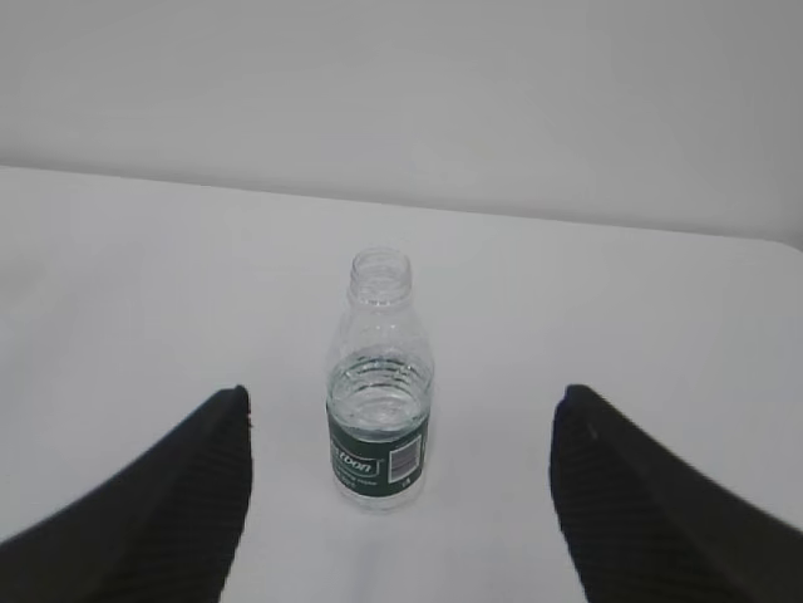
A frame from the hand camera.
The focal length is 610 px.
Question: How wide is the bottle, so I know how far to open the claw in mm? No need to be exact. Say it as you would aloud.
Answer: Fifty-six millimetres.

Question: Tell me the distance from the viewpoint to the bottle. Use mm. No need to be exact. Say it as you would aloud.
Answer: Three hundred fourteen millimetres.

